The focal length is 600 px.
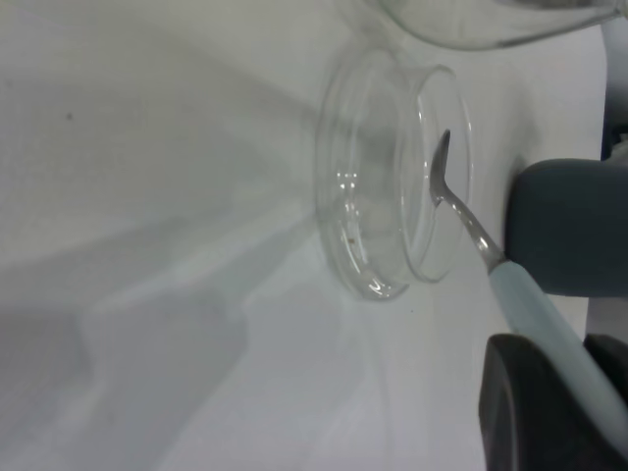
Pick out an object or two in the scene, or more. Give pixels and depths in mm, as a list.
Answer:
- cup lid (383, 196): 235 mm

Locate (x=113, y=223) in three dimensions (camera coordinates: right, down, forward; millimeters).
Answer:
(-43, -4, 124)

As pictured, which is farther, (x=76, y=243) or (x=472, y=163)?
(x=472, y=163)

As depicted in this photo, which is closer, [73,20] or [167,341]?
[73,20]

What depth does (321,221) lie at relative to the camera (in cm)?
19.7

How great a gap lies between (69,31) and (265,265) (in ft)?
0.265

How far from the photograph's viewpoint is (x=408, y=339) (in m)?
0.271

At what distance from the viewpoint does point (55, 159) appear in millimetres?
112

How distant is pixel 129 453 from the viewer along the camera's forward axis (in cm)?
13.3

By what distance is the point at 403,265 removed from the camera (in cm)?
25.9

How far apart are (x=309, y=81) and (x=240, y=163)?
0.042 m

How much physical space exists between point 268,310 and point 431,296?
136 millimetres

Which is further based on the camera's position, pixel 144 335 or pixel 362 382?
pixel 362 382

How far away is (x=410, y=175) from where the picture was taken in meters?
0.257

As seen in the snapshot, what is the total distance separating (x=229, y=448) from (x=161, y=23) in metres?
0.109

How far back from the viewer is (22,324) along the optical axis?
109 millimetres

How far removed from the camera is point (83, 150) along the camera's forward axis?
117mm

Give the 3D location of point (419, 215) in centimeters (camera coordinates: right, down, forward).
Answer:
(4.4, -1.2, 27.0)
